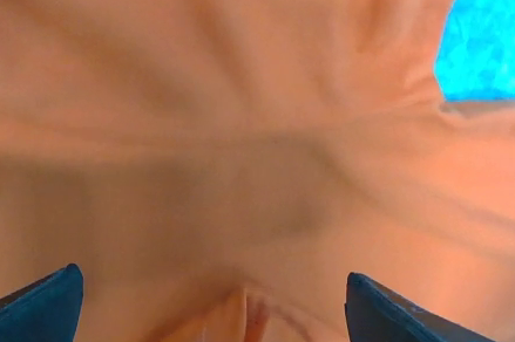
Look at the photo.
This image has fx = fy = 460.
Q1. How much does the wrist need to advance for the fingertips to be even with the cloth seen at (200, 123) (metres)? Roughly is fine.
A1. 0.05 m more.

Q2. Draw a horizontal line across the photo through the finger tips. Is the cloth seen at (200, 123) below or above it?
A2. The cloth seen at (200, 123) appears above the finger tips in the photo.

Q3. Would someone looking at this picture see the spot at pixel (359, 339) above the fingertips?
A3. No.

